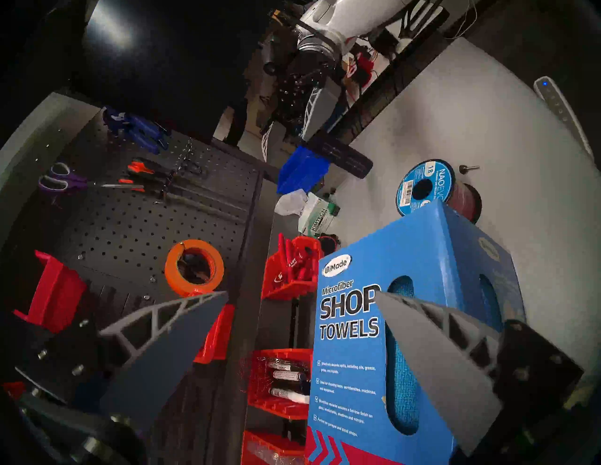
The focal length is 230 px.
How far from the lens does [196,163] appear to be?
62.2 centimetres

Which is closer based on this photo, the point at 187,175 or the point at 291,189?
the point at 187,175

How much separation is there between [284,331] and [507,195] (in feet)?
1.618

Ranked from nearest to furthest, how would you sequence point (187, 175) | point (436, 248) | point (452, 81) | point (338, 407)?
1. point (436, 248)
2. point (338, 407)
3. point (452, 81)
4. point (187, 175)

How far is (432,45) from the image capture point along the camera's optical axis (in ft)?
1.903

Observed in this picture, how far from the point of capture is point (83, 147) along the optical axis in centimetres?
46.3

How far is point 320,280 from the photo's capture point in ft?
0.986

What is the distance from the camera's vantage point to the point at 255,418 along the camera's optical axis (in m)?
0.395

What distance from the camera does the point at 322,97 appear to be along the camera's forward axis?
247 millimetres

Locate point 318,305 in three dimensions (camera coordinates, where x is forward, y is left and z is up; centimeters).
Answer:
(28.3, -2.5, -9.1)

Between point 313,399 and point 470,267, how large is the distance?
0.205 meters

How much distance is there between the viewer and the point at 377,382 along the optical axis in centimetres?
17.1

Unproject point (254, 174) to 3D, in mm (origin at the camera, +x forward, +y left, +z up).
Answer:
(728, 145, 189)

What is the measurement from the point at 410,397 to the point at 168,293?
0.459m

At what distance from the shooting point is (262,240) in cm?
63.3

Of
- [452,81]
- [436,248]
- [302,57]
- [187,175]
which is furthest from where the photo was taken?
[187,175]

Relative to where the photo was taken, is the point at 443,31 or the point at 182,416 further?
the point at 443,31

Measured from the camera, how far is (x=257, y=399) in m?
0.394

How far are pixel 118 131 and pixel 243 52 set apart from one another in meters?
0.407

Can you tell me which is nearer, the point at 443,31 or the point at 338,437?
the point at 338,437

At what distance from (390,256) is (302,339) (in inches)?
18.55

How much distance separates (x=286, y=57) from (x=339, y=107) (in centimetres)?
60.0

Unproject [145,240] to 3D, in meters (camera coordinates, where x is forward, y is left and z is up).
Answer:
(0.467, 0.335, -0.016)
